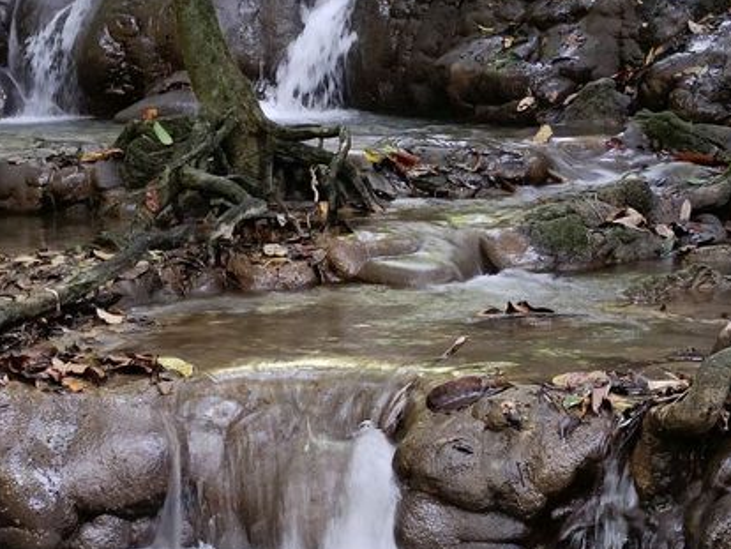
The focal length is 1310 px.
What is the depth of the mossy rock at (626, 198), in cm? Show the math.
Opposite edges: (597, 190), (653, 209)
Real span: about 40.4 cm
Span in pixels = sqrt((653 - 597)^2 + (209 - 190)^2) = 59 px
Distance = focal length * real span / span in pixels = 1310 * 40.4 / 59 = 897.0 cm
